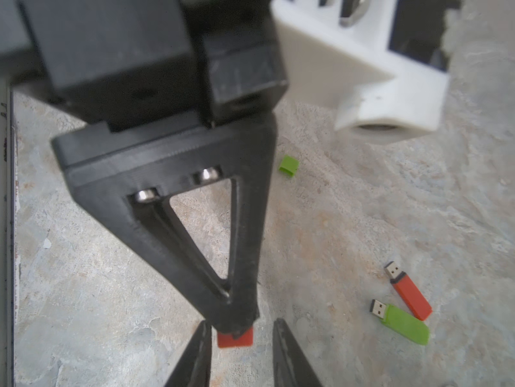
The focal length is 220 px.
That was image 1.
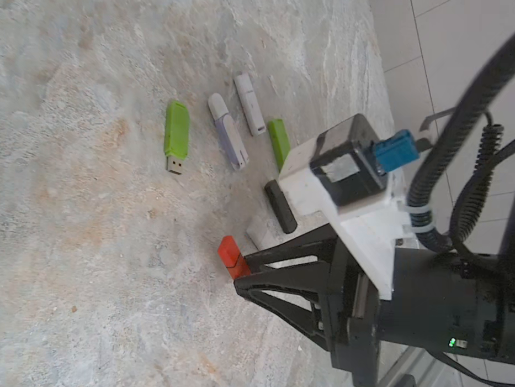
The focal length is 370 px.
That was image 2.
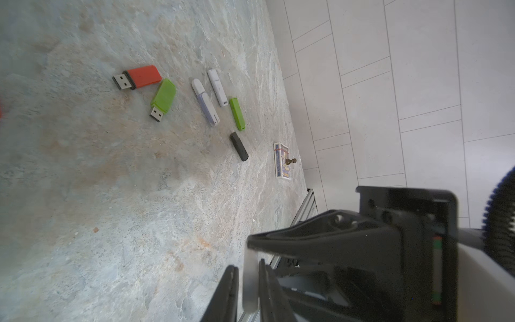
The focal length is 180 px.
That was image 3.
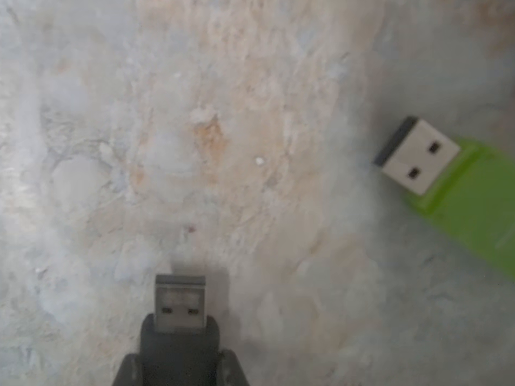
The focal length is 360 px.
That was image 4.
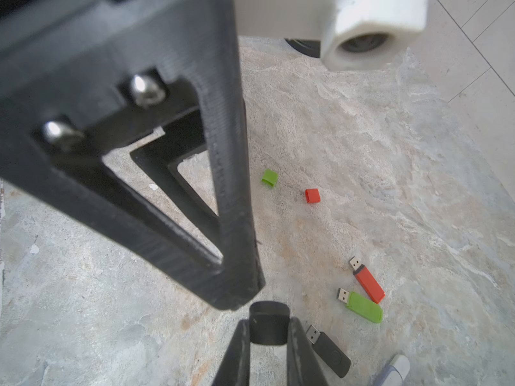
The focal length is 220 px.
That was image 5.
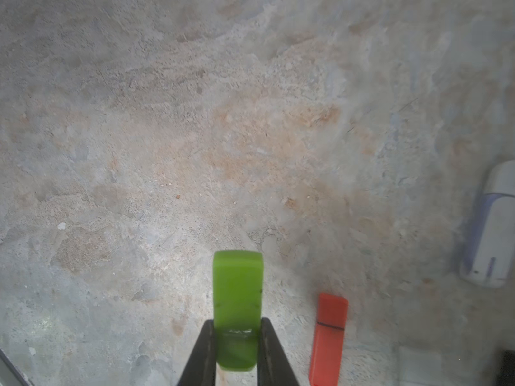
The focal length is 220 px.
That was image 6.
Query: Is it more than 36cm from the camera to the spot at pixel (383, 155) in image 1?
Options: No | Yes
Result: No
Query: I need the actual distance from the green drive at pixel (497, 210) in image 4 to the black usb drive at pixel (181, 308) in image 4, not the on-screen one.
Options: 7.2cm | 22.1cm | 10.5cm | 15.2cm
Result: 7.2cm
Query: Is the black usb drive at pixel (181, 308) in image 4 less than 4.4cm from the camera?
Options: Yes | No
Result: No
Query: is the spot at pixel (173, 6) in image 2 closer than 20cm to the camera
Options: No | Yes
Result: No
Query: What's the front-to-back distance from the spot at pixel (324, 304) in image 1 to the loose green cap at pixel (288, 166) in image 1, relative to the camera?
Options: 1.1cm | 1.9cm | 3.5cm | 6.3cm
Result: 3.5cm
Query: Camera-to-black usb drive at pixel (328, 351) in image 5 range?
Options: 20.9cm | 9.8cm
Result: 20.9cm
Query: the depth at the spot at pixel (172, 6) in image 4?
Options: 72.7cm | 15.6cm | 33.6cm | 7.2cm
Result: 7.2cm
